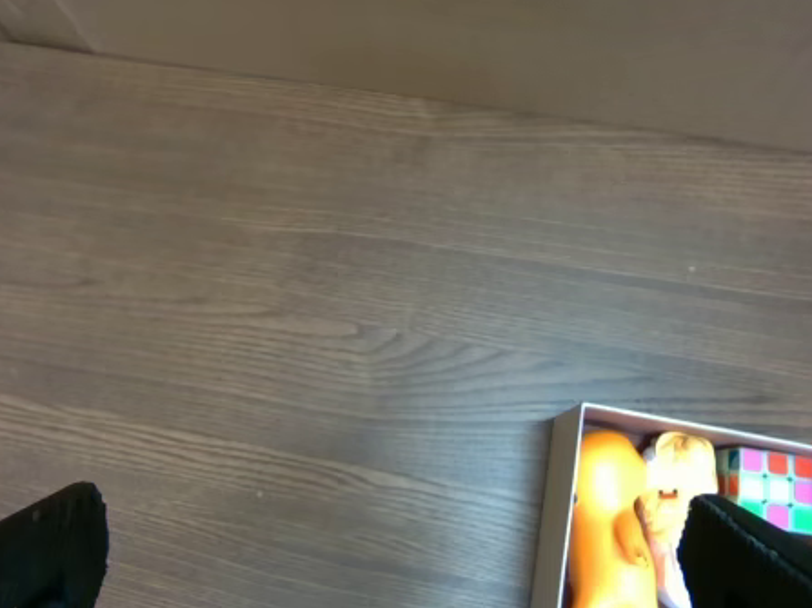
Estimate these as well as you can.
Along the gripper frame's vertical axis, how far is the container located at (558, 519) from where the gripper points?

257 millimetres down.

Estimate how far from the lens the container located at (558, 519) is.

429 millimetres.

What side-to-side motion aligns the claw with the container located at (558, 519)?

117 millimetres to the right.

